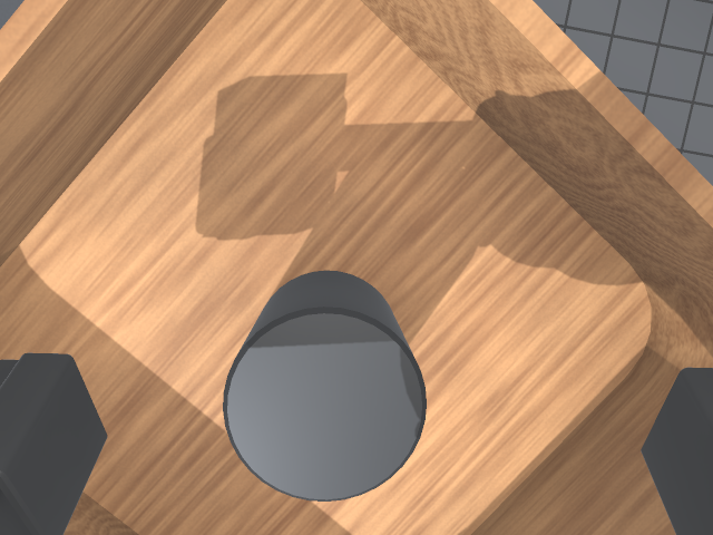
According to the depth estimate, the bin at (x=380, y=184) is 16.5 cm from the camera.
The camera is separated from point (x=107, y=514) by 17.4 cm.
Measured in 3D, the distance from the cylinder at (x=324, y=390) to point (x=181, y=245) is 7.3 cm.
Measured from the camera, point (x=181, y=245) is 16.5 cm away.
